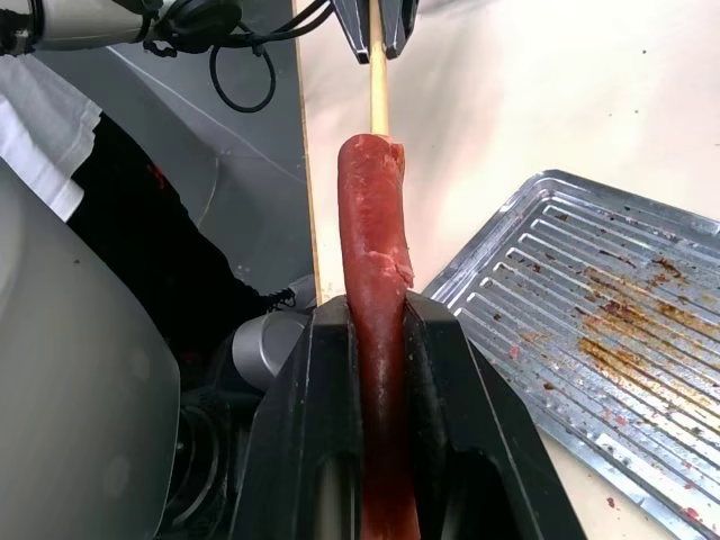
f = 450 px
Please tell me the depth of the surface at (550,109) as seen from the camera. In cm, please.
About 30 centimetres

Say the depth of the surface at (547,187). In cm, please.
About 26 centimetres

Find out if the surface at (209,478) is farther than 80 centimetres from the camera
Yes or no?
No

Quick one: depth of the surface at (710,512)? In cm, please.
About 17 centimetres

